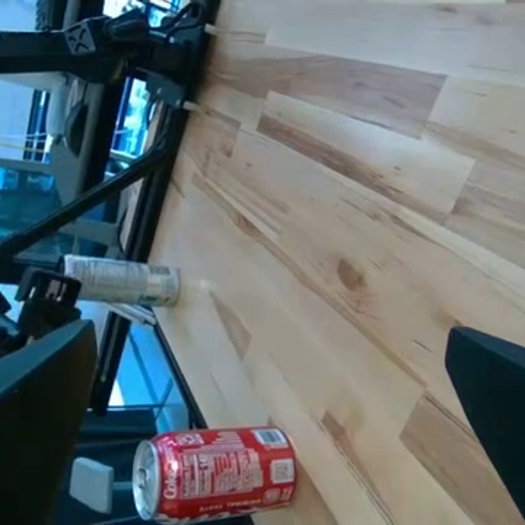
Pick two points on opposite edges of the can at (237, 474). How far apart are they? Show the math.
Physical size ≈ 13.0 cm
Opposite edges: (132, 479), (295, 472)
Size in the image = sqrt((295 - 132)^2 + (479 - 472)^2) = 163 px
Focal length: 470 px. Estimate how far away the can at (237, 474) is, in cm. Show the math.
Distance = focal length * physical size / size in the image = 470 * 13.0 / 163 = 37.5 cm
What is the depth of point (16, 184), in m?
2.545
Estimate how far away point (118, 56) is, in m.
0.628
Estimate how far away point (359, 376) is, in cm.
34.4
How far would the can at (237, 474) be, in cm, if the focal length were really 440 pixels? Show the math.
Distance = focal length * physical size / size in the image = 440 * 13.0 / 163 = 35.1 cm
